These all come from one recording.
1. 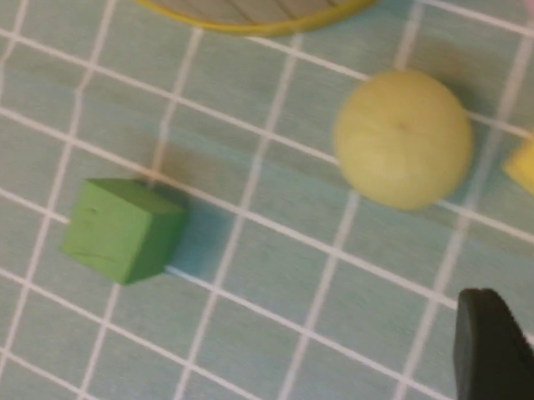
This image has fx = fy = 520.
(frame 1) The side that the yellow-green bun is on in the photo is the right.
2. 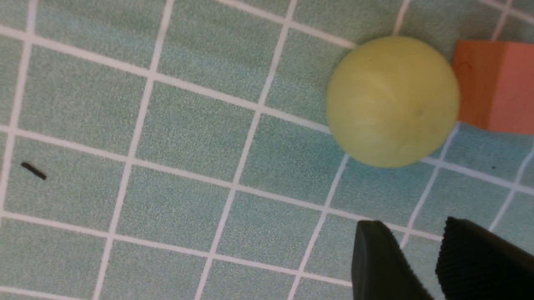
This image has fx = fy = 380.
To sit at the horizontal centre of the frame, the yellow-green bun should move left.
